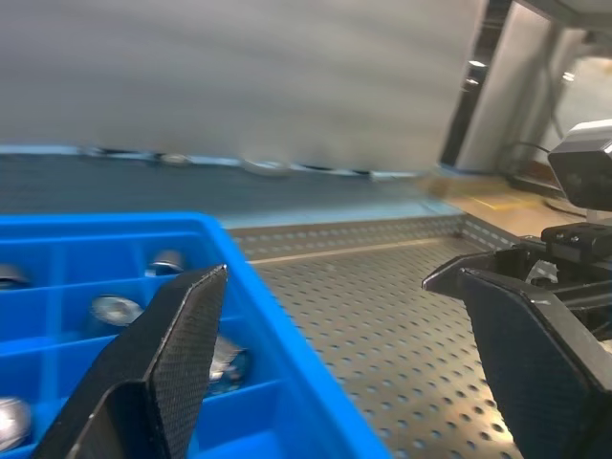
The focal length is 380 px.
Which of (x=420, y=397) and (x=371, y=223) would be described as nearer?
(x=420, y=397)

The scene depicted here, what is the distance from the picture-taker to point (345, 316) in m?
0.329

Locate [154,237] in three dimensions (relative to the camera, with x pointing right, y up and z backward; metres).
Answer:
(-0.119, -0.002, -0.297)

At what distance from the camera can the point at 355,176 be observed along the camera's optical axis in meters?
0.780

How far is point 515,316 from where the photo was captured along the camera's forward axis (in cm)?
7.8

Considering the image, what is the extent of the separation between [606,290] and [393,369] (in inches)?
5.73

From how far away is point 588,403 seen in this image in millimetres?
61

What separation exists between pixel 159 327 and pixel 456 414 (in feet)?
0.806

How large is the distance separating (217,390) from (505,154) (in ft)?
3.737

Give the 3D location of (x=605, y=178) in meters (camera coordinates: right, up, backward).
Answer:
(0.158, 0.030, -0.193)

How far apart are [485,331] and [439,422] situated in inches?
7.33

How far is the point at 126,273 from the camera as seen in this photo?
282 mm

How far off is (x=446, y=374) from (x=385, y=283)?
131 millimetres

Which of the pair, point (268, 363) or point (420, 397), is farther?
point (420, 397)

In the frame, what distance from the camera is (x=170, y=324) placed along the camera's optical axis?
0.227ft

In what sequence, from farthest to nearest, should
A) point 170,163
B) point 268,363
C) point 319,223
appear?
point 170,163
point 319,223
point 268,363

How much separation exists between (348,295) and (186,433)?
29.9 centimetres

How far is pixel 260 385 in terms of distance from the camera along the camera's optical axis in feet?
0.595

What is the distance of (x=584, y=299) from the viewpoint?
178 millimetres

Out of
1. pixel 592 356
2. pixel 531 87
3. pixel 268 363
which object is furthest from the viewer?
pixel 531 87

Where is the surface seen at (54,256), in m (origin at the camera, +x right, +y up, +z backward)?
(-0.175, -0.015, -0.260)

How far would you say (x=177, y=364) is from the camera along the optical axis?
0.070 metres

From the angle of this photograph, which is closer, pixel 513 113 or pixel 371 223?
pixel 371 223
